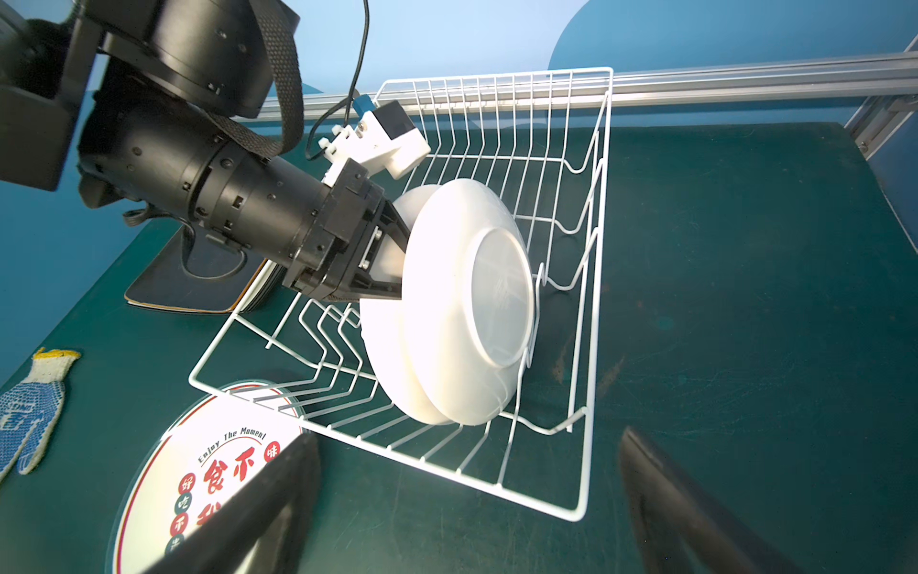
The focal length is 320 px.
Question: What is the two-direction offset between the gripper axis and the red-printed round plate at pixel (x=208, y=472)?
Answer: Move 26.9 cm left and 25.5 cm down.

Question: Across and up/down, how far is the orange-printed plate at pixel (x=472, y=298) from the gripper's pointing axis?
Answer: Shift 1.1 cm right and 4.0 cm down.

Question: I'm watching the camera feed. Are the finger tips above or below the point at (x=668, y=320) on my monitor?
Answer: In the image, the finger tips are below the point at (x=668, y=320).

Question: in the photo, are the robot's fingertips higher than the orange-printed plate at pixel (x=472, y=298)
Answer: No.

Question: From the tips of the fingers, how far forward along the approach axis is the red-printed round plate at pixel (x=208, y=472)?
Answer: About 15.3 cm along the axis.

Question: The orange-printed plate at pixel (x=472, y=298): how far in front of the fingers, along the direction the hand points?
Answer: Approx. 13.9 cm.

